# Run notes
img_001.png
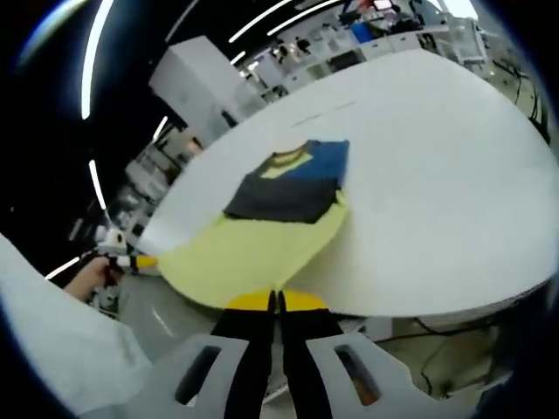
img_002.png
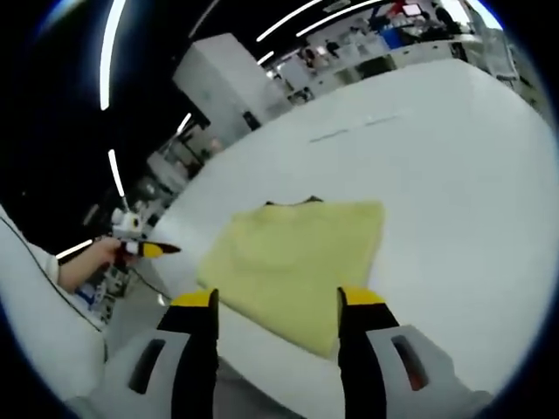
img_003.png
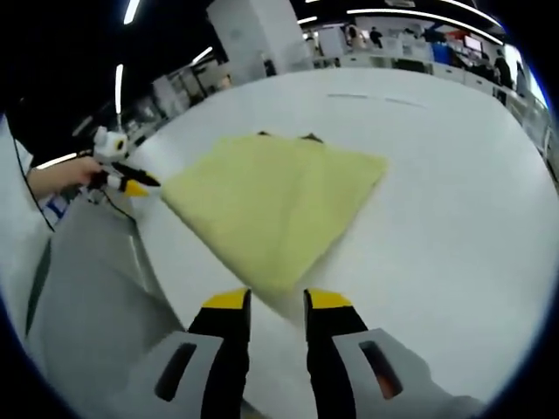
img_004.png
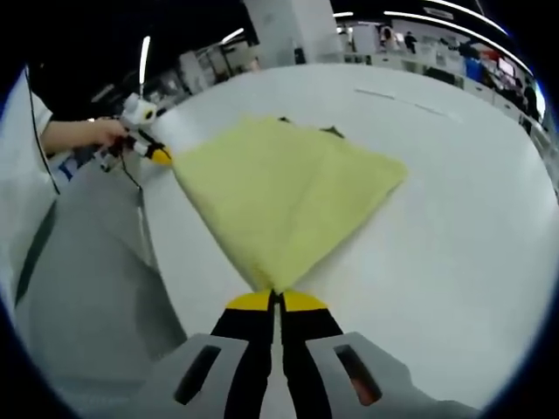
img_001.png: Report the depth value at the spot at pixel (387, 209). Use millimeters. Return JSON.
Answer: {"answer_mm": 224}
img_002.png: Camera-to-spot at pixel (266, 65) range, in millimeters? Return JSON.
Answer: {"answer_mm": 4199}
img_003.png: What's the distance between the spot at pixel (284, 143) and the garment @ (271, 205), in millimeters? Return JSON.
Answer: {"answer_mm": 144}
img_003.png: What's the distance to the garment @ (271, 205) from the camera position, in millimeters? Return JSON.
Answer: {"answer_mm": 197}
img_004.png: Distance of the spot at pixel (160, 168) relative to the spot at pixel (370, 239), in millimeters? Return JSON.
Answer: {"answer_mm": 457}
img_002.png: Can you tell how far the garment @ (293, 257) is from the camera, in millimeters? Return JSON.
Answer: {"answer_mm": 258}
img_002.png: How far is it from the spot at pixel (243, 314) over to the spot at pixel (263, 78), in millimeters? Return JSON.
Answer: {"answer_mm": 3520}
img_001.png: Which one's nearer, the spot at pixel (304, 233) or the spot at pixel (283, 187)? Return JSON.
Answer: {"answer": "spot at pixel (304, 233)"}
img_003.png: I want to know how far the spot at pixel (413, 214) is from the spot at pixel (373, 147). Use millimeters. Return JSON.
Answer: {"answer_mm": 127}
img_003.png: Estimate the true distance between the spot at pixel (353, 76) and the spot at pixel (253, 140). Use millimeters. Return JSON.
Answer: {"answer_mm": 611}
